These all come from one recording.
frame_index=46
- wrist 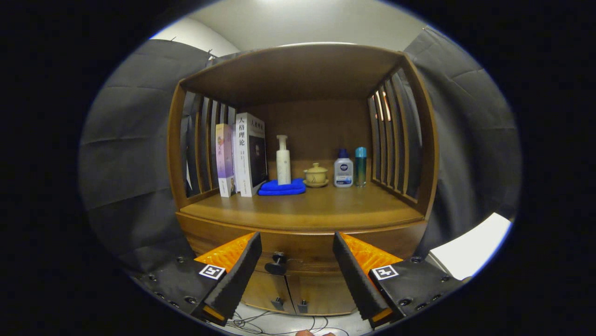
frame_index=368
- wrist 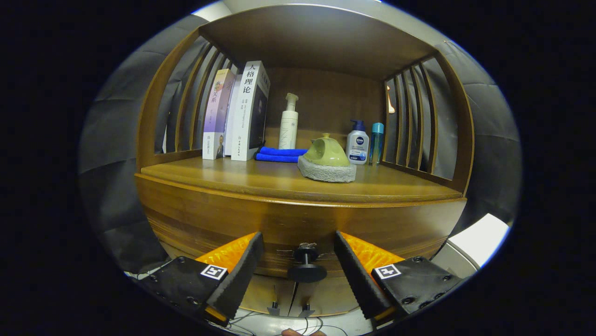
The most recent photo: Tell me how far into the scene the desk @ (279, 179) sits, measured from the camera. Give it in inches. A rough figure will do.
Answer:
7 inches
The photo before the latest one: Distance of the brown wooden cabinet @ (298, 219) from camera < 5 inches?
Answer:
No
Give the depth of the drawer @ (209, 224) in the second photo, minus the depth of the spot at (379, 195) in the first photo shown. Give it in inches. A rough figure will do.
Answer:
-9 inches
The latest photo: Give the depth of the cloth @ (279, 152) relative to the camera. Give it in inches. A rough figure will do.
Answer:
12 inches
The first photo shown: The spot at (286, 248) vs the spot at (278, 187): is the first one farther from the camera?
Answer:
No
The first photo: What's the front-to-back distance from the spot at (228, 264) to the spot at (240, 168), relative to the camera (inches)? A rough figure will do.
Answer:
12 inches
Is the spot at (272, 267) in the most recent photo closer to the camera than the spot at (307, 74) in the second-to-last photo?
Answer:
Yes
